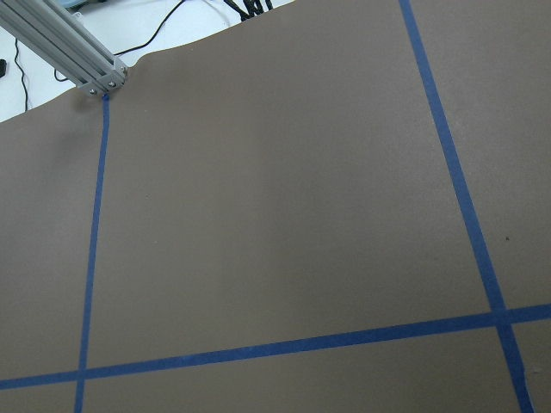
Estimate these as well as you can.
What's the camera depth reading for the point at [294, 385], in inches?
About 12.9 inches.
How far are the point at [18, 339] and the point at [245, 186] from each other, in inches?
About 12.7 inches.
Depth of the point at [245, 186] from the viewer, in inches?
16.4 inches or so.
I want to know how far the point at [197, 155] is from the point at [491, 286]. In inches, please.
Around 12.6 inches.
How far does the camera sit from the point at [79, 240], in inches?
Its depth is about 18.8 inches.
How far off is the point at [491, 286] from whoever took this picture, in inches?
The point at [491, 286] sits about 11.8 inches away.
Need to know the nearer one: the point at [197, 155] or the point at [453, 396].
The point at [453, 396] sits closer.
